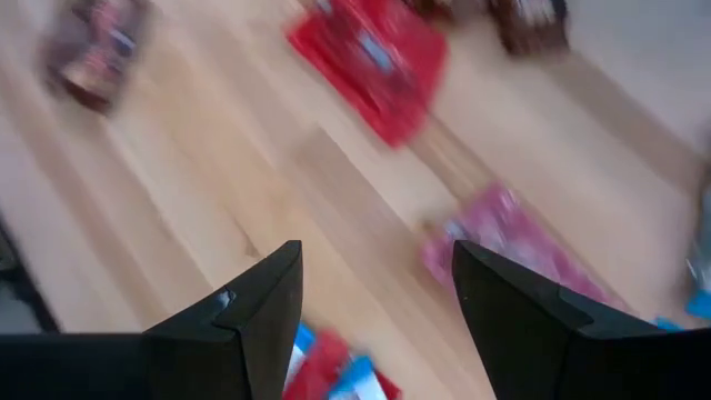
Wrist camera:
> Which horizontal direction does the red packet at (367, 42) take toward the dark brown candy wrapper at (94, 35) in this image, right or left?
Left
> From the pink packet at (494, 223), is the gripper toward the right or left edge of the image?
Left
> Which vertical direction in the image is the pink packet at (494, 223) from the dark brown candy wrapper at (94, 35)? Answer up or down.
Down
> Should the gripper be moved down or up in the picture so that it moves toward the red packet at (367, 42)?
Up
